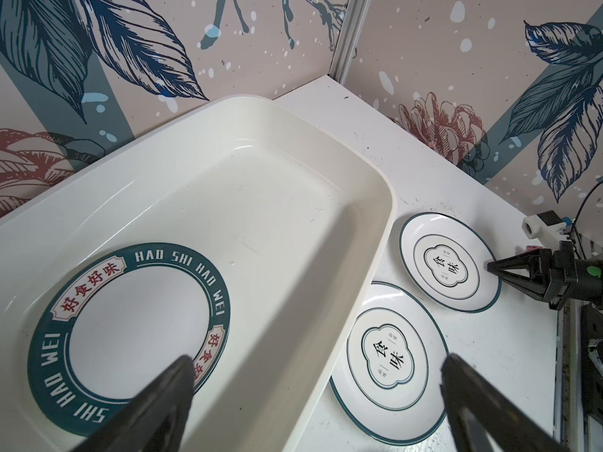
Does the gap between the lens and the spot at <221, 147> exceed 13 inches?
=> Yes.
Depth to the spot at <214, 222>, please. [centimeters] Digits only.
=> 39.2
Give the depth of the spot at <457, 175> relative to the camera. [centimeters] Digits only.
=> 59.2
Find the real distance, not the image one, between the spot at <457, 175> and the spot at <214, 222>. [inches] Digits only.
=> 21.9
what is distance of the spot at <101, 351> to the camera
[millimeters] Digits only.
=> 277
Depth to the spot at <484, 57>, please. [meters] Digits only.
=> 0.507
